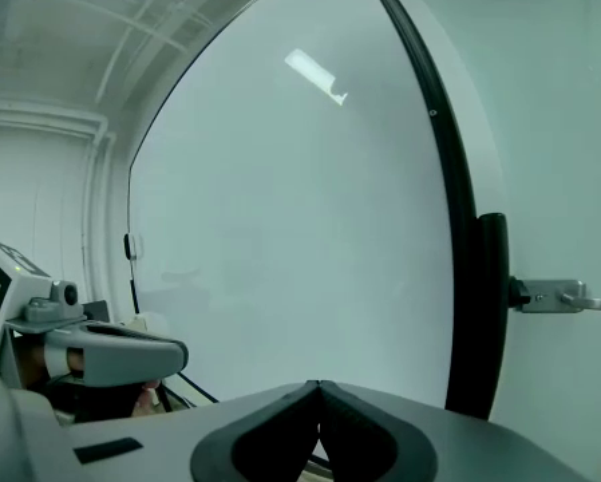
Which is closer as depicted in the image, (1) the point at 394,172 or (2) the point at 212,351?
(1) the point at 394,172

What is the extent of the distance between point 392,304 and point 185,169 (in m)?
0.462

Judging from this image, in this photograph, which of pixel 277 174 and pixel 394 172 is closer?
pixel 394 172

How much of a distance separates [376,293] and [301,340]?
0.117 m

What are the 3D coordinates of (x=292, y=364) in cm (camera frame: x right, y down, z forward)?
(-1.3, 16.7, 24.2)

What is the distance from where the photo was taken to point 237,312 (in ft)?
1.014

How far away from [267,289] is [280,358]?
0.101m

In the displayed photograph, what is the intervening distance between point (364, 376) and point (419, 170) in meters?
0.217

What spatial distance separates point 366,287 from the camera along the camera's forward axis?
18.9cm

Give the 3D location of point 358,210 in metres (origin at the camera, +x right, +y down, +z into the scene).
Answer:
(0.057, -0.031, 0.198)

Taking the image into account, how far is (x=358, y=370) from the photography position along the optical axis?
0.187 m

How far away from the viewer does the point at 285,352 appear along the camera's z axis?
250 mm

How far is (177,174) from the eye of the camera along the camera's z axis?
1.406 feet

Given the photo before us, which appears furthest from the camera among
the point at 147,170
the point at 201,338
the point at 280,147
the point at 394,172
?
the point at 147,170

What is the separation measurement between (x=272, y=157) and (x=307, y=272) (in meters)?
0.161

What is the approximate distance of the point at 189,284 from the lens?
0.393 m

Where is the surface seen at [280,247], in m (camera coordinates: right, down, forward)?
(-0.026, 0.007, 0.258)

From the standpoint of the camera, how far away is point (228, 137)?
1.089 ft

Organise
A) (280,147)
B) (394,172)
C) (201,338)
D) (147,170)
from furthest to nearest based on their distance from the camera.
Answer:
(147,170) > (201,338) > (280,147) > (394,172)

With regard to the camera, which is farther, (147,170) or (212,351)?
(147,170)

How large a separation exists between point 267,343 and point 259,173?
245 mm

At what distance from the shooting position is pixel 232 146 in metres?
0.324

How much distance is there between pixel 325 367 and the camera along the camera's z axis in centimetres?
21.1
